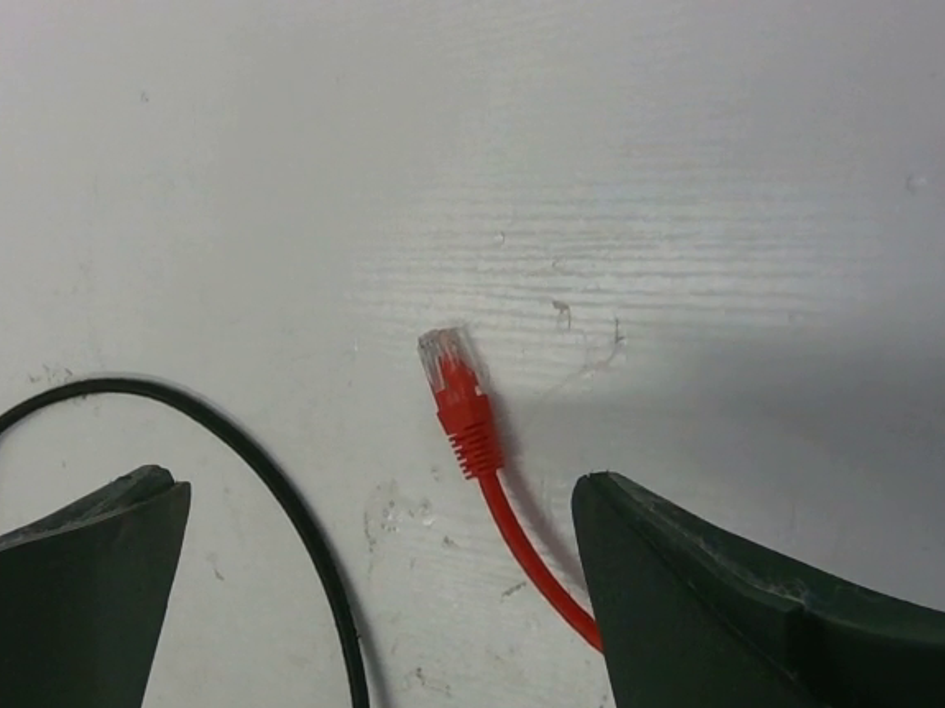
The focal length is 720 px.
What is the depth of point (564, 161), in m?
0.186
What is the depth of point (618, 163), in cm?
17.9
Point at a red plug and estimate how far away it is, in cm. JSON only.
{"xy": [451, 368], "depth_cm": 20.3}
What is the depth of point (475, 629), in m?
0.221
